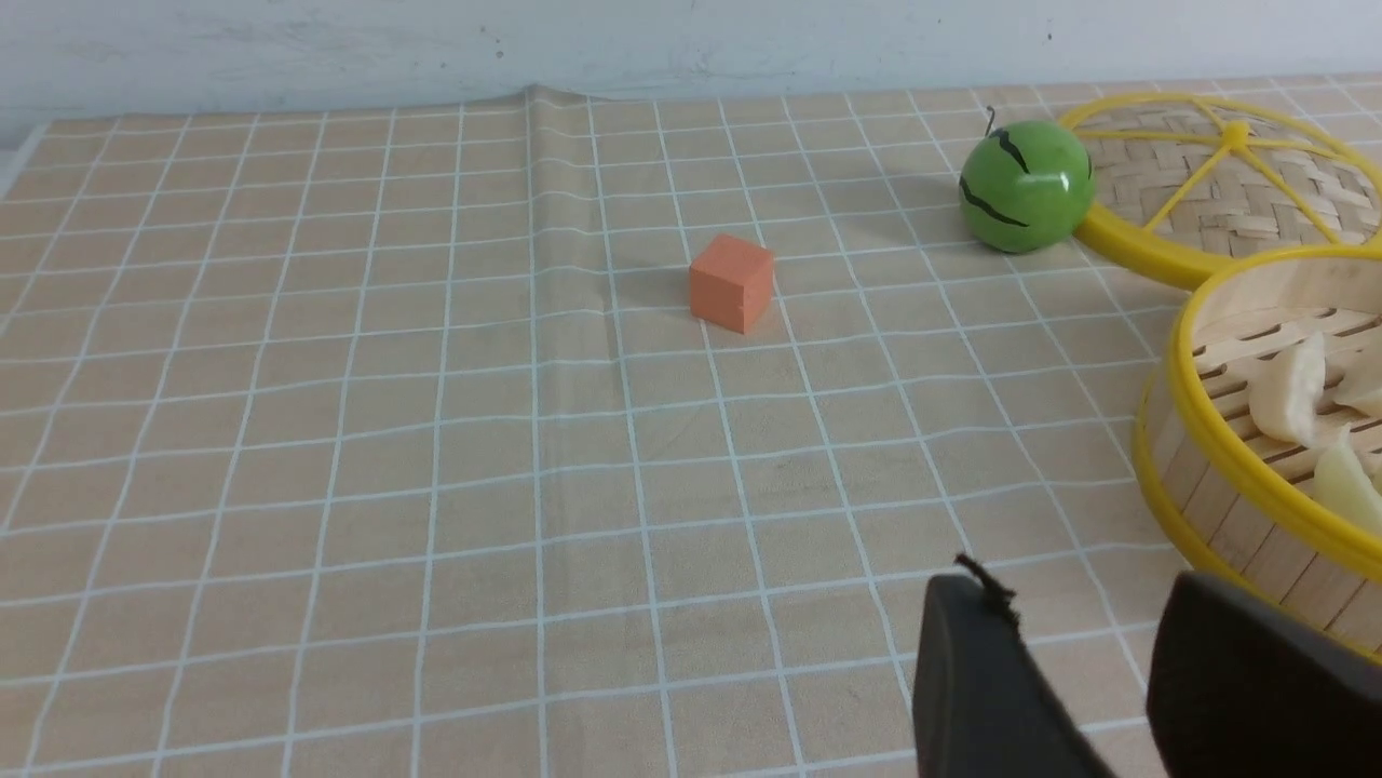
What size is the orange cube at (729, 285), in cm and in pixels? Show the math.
Physical size ~ 4.8 cm
Edge pixels: (716, 323), (745, 241)
Size in the image = sqrt((745 - 716)**2 + (323 - 241)**2) = 87 px
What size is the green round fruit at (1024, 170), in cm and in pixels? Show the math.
Physical size ~ 7.5 cm
Edge pixels: (1020, 121), (1033, 250)
Size in the image = sqrt((1033 - 1020)**2 + (250 - 121)**2) = 130 px
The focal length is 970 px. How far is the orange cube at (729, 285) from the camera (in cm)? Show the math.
Distance from the camera = focal length * physical size / size in the image = 970 * 4.8 / 87 = 53.5 cm
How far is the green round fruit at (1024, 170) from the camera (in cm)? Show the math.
Distance from the camera = focal length * physical size / size in the image = 970 * 7.5 / 130 = 56.0 cm
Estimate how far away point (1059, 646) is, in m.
0.40
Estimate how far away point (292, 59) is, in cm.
68.5
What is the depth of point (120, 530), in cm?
44.2
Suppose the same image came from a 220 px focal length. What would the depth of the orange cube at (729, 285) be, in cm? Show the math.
Distance from the camera = focal length * physical size / size in the image = 220 * 4.8 / 87 = 12.1 cm
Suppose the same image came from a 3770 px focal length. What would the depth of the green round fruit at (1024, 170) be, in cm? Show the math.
Distance from the camera = focal length * physical size / size in the image = 3770 * 7.5 / 130 = 217.5 cm
